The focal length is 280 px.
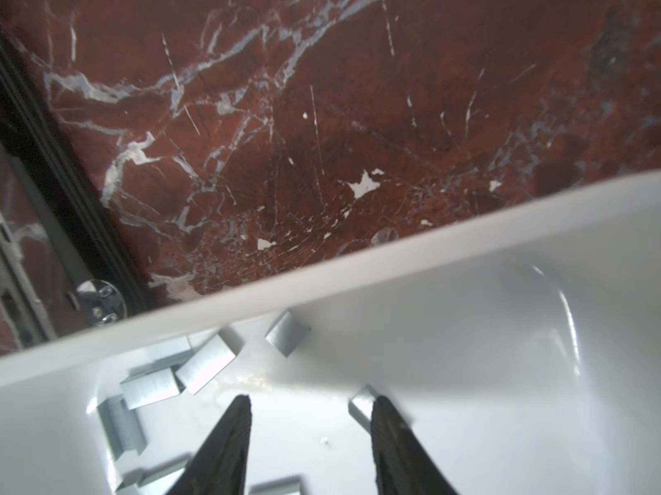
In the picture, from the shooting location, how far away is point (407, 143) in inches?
4.70

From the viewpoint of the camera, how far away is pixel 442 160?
0.391 feet

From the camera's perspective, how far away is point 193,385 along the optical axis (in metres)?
0.119

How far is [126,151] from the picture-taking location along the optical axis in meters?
0.124

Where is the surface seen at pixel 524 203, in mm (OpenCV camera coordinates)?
(77, -17, 119)

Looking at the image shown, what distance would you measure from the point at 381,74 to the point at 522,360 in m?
0.123

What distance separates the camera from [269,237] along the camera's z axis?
0.125 metres

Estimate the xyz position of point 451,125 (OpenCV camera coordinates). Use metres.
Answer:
(0.048, -0.046, 0.118)

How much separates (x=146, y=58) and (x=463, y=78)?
0.450 feet

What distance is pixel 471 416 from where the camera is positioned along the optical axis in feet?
0.394

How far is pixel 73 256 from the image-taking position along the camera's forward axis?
116 millimetres

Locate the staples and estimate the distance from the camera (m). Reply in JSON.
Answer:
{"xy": [204, 364], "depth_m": 0.116}

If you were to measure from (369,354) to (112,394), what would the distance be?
11.9 cm

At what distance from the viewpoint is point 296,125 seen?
0.120 m

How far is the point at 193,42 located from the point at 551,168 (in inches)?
6.18

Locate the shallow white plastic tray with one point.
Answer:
[350, 265]
